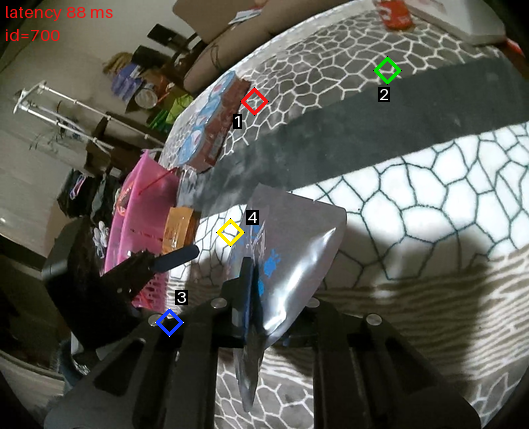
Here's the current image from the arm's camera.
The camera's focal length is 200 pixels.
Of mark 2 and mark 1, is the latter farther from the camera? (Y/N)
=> Y
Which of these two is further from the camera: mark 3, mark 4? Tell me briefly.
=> From the camera's viewpoint, the farther of mark 3 and mark 4 is mark 4.
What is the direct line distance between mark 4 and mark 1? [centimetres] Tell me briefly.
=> The real-world distance between mark 4 and mark 1 is approximately 21.9 cm.
